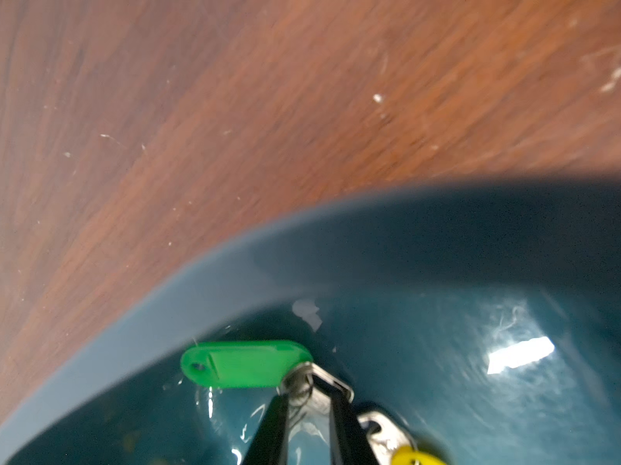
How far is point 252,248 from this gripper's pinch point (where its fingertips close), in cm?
5.4

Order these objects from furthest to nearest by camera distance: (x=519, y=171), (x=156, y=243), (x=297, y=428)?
1. (x=156, y=243)
2. (x=297, y=428)
3. (x=519, y=171)

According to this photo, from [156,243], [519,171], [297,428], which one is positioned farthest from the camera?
[156,243]

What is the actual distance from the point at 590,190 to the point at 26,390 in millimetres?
336

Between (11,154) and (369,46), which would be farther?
(11,154)

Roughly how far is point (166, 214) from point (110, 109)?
4.3cm

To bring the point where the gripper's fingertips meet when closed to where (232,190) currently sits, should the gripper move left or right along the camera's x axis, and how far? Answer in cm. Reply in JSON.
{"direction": "left", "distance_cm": 2.5}

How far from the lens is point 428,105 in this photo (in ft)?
0.224

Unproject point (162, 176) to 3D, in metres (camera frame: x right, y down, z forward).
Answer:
(-0.057, -0.020, 0.101)

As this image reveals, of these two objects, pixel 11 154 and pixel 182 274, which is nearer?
pixel 182 274

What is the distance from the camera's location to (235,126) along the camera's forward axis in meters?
0.087

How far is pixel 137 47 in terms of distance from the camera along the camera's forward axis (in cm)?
9.3

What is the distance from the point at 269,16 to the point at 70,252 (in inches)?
5.61

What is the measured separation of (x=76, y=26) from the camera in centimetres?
10.0

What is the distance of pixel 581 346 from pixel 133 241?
0.514ft

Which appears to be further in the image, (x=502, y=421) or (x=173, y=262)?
(x=173, y=262)

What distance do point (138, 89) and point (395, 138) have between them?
0.092 m

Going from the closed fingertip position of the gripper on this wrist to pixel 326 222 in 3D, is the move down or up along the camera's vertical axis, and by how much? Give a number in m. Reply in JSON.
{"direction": "up", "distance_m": 0.060}

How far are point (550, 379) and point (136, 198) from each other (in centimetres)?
15.0

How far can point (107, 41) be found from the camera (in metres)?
0.097

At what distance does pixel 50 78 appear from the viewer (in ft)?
0.359

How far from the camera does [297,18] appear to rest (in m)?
0.074

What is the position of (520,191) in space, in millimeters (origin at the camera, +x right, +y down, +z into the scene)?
(51, -9, 65)

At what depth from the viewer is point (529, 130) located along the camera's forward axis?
63 millimetres

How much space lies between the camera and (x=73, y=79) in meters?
0.105

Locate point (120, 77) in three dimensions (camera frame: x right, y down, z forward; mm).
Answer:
(-70, -53, 98)

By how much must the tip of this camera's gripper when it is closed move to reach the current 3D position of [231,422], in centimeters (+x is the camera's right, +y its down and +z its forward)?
(-3.1, 1.9, 1.4)
